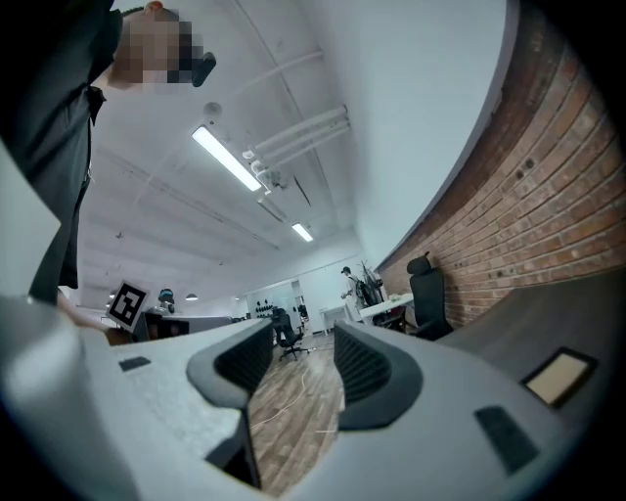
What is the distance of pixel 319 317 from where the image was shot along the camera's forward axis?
4.29 metres

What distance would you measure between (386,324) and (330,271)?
3.29 m

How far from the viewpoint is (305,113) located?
146.3 cm

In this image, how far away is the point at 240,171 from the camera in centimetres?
178.5

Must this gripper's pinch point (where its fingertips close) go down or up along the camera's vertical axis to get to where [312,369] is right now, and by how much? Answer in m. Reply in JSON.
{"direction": "down", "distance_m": 1.940}

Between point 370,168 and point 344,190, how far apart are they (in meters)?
1.66

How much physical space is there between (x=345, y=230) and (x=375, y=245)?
2.24 metres

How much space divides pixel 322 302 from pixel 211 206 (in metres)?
3.98

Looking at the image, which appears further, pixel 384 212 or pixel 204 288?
pixel 204 288

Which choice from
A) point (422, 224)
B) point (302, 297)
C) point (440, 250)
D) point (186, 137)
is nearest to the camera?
point (440, 250)

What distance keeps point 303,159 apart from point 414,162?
6.183 ft

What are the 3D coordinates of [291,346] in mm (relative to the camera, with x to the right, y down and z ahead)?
(-283, 2187, 3030)

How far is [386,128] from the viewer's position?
0.84 metres

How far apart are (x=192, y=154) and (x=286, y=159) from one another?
5.081ft

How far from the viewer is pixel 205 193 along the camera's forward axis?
252.5cm

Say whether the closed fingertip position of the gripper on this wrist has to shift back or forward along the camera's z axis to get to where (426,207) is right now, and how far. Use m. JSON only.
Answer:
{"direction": "forward", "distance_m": 0.757}

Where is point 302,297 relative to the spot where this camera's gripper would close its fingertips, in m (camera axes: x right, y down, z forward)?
(-0.050, 1.472, 4.576)

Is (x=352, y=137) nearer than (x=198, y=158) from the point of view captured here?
Yes

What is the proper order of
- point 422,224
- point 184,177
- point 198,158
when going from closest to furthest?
1. point 422,224
2. point 198,158
3. point 184,177

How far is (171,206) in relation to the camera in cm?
239.1

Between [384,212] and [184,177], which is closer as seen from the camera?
[384,212]

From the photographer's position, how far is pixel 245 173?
183.9 centimetres

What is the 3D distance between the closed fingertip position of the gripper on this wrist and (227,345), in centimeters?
5.7

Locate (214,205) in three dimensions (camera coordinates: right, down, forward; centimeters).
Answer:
(-198.7, -100.3, 291.6)

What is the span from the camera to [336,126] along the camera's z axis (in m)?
1.43

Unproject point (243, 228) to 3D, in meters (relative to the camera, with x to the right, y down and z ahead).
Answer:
(-1.712, -0.634, 3.932)

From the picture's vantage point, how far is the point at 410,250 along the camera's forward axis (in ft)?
5.38
